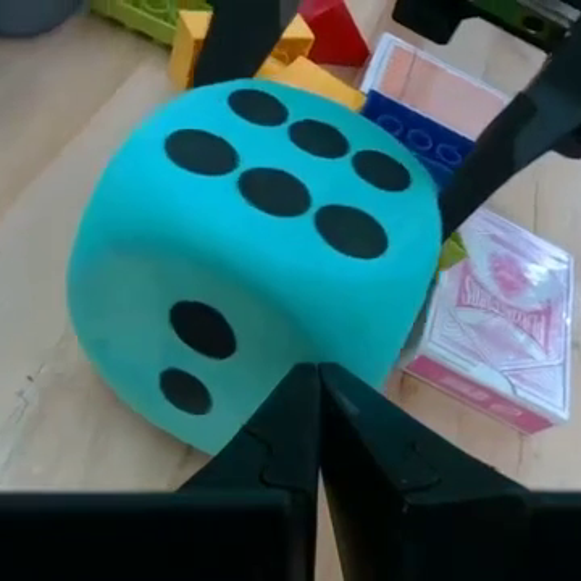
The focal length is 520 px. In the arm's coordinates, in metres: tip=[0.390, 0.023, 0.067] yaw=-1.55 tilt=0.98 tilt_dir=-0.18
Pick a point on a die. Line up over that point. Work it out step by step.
Die: at (238, 307)
Where the gripper would land: (242, 481)
Error right in the picture ≈ -0.020 m
Error up in the picture ≈ 0.013 m
Picture right, in the arm's axes = (cos(yaw), sin(yaw)) = (cos(-1.55), sin(-1.55)) = (0.021, -1.000)
Picture up, in the arm's axes = (-sin(yaw), cos(yaw)) = (1.000, 0.021)
Move = error right × picture right + error up × picture up = -0.020 × (0.021, -1.000) + 0.013 × (1.000, 0.021) = (0.013, 0.020) m
New position = tip + move = (0.390, 0.023) + (0.013, 0.020) = (0.403, 0.043) m
Distance to move = √(0.013² + 0.020²) = 0.024 m
Lined up to begin with (within 0.02 m)? 0.024 ≥ 0.02, so no
